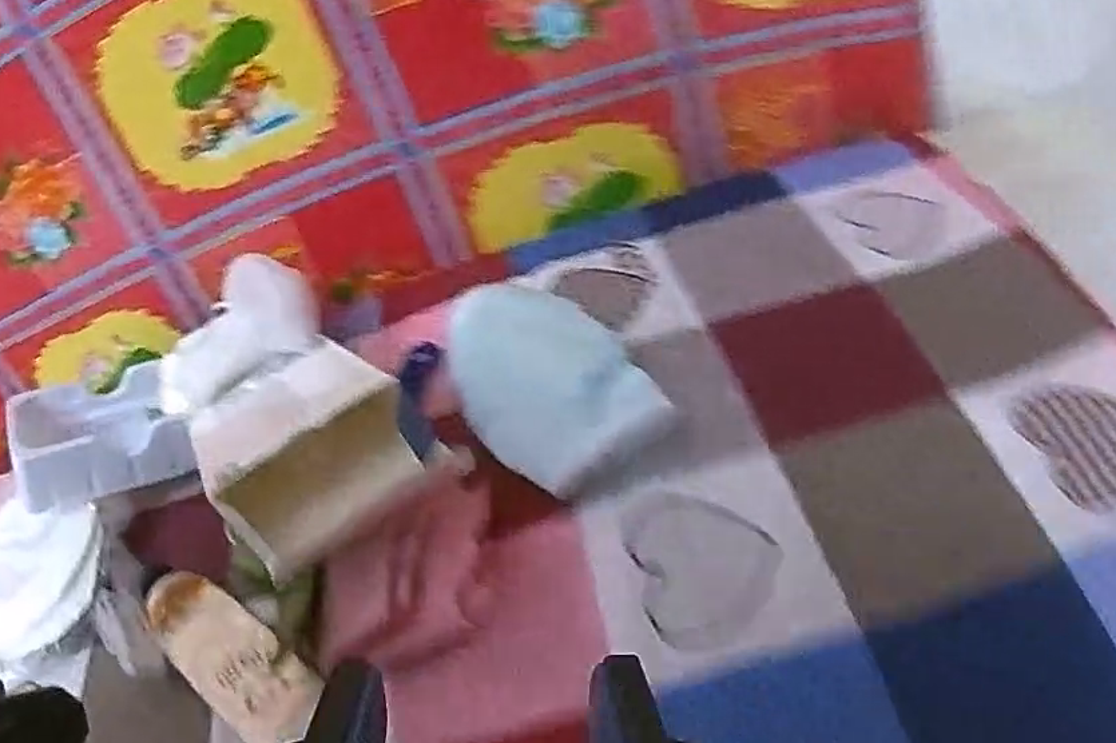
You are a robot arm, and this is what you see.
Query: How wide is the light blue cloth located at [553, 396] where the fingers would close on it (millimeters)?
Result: 67 mm
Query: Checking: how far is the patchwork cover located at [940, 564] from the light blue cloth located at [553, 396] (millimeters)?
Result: 149 mm
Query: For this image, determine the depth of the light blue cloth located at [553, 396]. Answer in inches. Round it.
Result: 12 in
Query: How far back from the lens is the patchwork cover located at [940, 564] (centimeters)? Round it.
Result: 23 cm
